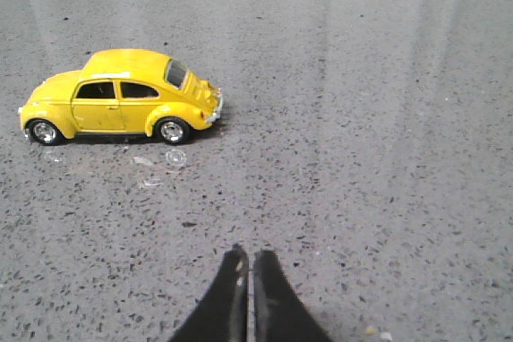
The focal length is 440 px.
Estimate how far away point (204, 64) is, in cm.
32.0
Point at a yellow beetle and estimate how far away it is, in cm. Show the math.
Pixel: (120, 97)
Opposite edges: (29, 97), (222, 97)
Apparent size = 222 - 29 = 193 px
Real size: about 10.5 cm
Distance from the camera = focal length * real size / apparent size = 440 * 10.5 / 193 = 23.9 cm
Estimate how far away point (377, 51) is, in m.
0.324
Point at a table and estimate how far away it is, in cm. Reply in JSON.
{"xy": [423, 135], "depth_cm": 23.5}
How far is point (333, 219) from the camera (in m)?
0.189
